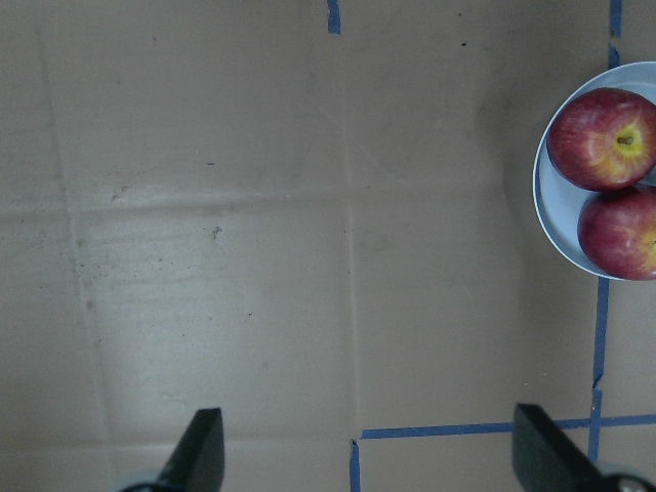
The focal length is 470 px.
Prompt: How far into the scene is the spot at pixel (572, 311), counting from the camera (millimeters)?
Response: I'd say 441 millimeters.

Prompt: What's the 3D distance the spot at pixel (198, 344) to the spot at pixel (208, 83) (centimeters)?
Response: Close to 23.6 centimeters.

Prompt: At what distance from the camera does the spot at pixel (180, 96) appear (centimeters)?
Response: The spot at pixel (180, 96) sits about 40.5 centimeters away.

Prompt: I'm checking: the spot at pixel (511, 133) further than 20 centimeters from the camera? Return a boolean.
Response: True

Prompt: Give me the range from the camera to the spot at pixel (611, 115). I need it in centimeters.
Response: About 34.4 centimeters from the camera.

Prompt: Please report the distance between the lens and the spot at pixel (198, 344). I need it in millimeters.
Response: Depth: 445 millimeters.

